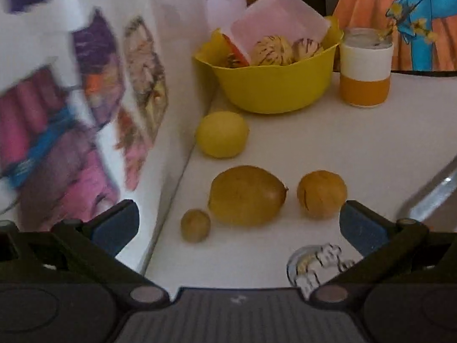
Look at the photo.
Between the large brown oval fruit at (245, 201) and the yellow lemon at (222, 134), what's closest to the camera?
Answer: The large brown oval fruit is the nearer one.
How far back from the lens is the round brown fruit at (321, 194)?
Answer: 25.6cm or so.
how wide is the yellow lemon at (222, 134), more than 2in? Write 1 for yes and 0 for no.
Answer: 1
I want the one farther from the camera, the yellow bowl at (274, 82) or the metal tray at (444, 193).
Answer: It would be the yellow bowl.
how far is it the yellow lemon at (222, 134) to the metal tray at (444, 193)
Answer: I'd say 24.8cm.
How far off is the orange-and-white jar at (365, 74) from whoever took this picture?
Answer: Roughly 41.1cm from the viewpoint.
